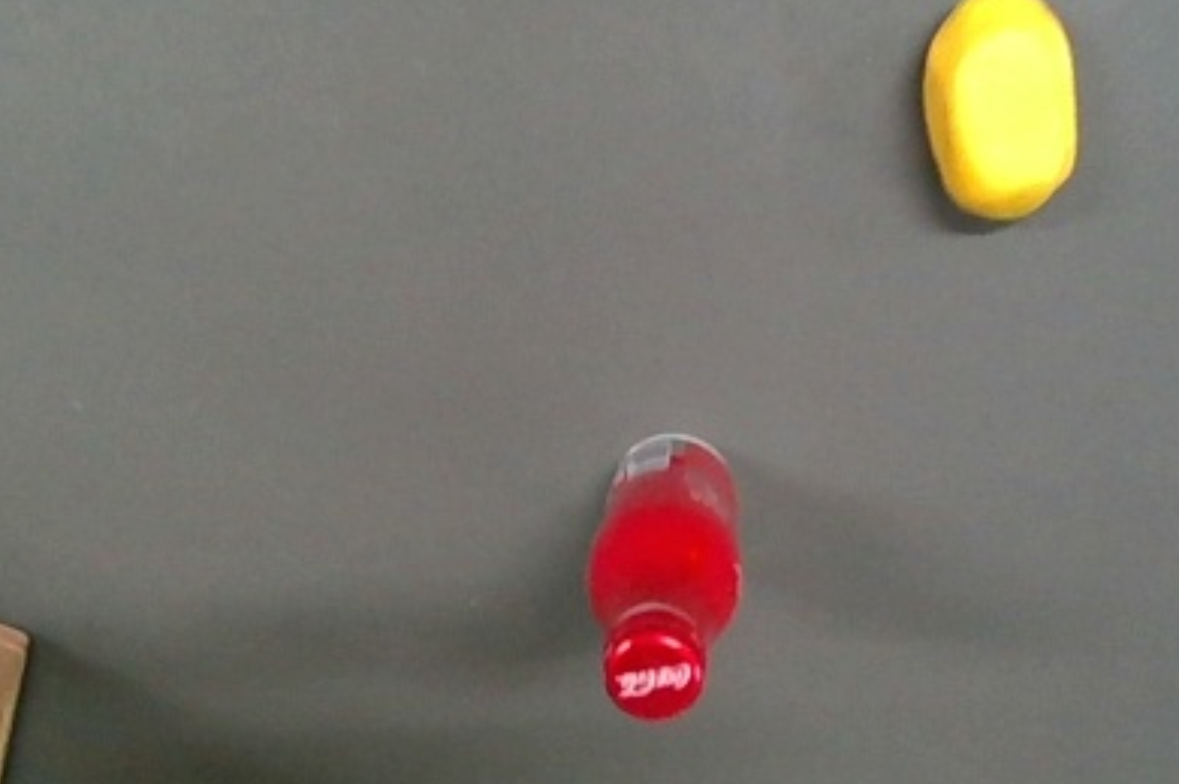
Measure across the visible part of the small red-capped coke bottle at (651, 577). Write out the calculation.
Physical span: about 4.9 cm
Edges: (589, 577), (740, 577)
Span in the image = 740 - 589 = 151 px
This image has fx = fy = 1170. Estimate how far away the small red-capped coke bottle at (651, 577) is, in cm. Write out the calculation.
Distance = focal length * physical span / span in the image = 1170 * 4.9 / 151 = 38.0 cm
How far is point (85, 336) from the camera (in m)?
0.49
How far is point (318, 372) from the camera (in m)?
0.49
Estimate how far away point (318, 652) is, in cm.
51.6
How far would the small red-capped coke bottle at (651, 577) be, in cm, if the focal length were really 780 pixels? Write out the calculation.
Distance = focal length * physical span / span in the image = 780 * 4.9 / 151 = 25.3 cm
